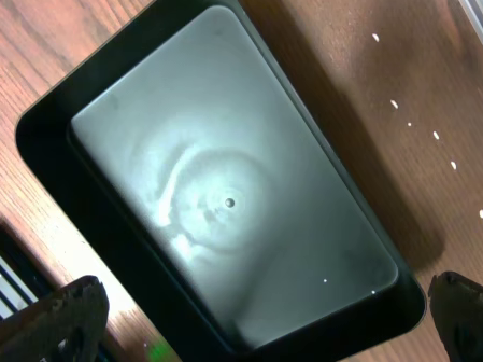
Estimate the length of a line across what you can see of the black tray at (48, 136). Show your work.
True size ≈ 18.7 cm
Edge pixels: (113, 273), (323, 136)
Size in the image = sqrt((323 - 113)^2 + (273 - 136)^2) = 251 px
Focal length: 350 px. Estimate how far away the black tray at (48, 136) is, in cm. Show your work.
Depth = focal length * true size / size in the image = 350 * 18.7 / 251 = 26.1 cm
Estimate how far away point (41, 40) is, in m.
0.265
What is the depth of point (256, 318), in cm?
29.9
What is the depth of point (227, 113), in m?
0.257
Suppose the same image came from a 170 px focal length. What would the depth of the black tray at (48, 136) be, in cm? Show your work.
Depth = focal length * true size / size in the image = 170 * 18.7 / 251 = 12.7 cm
